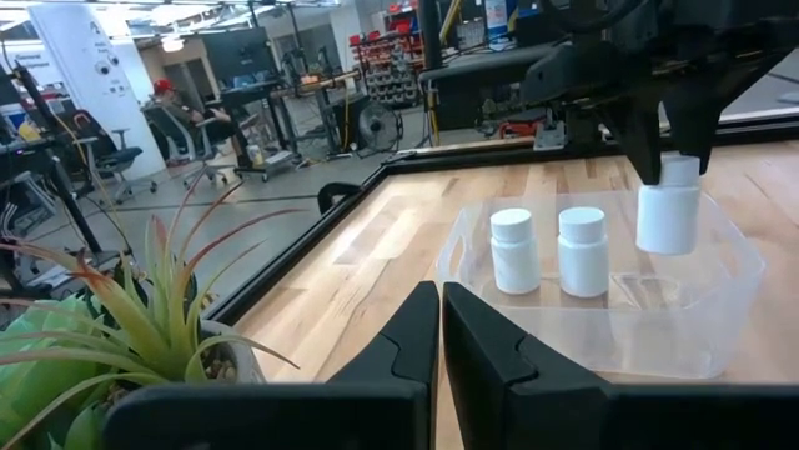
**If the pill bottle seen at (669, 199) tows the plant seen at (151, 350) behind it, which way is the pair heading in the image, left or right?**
Right.

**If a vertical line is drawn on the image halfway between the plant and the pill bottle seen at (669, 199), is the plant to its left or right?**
Left.

